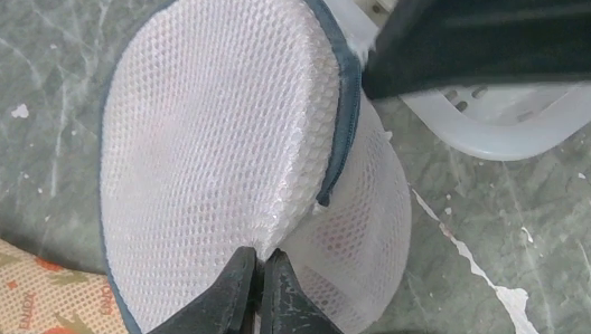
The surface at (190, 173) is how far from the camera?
Looking through the camera, the surface at (190, 173) is about 17.2 centimetres away.
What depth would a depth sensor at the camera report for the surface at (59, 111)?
The surface at (59, 111) has a depth from the camera of 34.3 centimetres.
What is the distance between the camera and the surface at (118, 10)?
Relative to the camera, the surface at (118, 10) sits at a depth of 35.5 centimetres.
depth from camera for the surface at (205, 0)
From the viewpoint of this photo, the surface at (205, 0) is 18.6 centimetres away.
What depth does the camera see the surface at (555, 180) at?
Looking through the camera, the surface at (555, 180) is about 29.4 centimetres away.
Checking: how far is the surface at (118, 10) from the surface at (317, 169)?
A string stretched from the surface at (118, 10) to the surface at (317, 169) would measure 27.3 centimetres.
